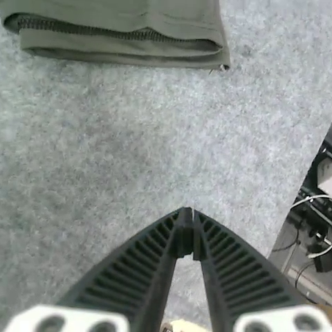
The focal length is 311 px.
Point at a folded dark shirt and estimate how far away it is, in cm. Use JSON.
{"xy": [117, 28], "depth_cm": 20.7}
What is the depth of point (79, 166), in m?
0.203
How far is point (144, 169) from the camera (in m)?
0.213
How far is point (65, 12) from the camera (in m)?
0.197
